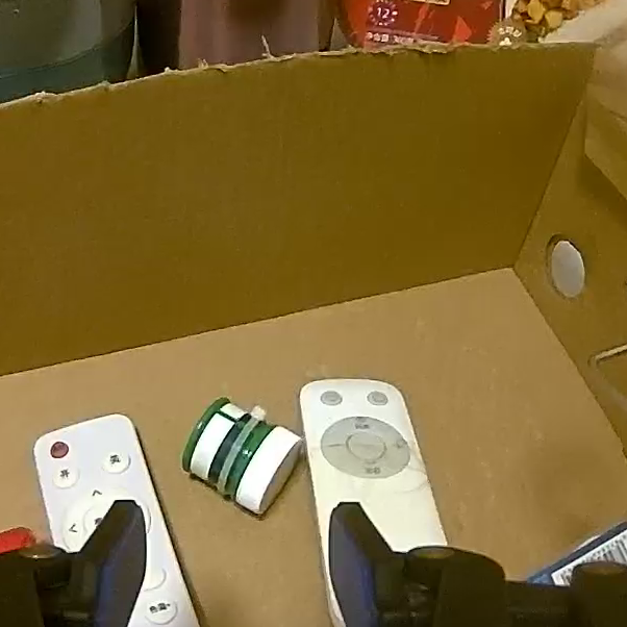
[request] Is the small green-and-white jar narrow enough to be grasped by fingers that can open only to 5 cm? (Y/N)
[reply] Y
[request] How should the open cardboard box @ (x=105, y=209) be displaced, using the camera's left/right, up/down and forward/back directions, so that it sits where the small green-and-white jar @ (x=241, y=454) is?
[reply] right by 4.5 cm, down by 8.2 cm, forward by 0.8 cm
